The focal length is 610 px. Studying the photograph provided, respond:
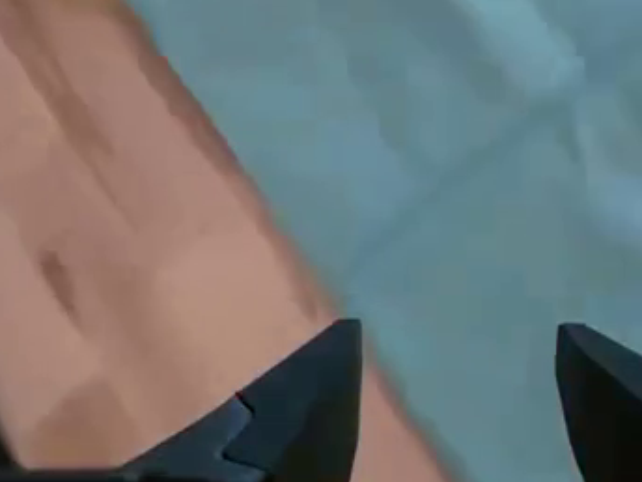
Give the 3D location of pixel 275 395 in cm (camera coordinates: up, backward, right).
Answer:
(-1.9, -7.6, -0.5)

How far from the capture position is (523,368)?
0.189 meters

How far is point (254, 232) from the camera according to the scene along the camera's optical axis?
0.232m

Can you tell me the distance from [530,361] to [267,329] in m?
0.094

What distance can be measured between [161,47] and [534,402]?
0.200 meters

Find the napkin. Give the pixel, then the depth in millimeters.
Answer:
[558, 113], 193 millimeters

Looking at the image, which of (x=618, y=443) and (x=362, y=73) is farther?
(x=362, y=73)

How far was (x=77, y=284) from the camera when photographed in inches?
10.23

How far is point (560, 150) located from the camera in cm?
19.2

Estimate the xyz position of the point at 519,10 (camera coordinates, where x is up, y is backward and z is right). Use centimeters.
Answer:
(8.0, -20.3, 6.9)

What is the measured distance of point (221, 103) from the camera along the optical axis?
0.801 ft

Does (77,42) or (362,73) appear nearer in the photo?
(362,73)

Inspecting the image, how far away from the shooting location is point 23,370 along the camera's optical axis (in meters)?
0.265

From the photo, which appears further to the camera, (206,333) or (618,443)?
(206,333)

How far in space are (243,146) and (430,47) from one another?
8.0 cm

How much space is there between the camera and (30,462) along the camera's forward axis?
258mm

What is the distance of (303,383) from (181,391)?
169mm

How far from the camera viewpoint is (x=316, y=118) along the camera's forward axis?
0.228 m
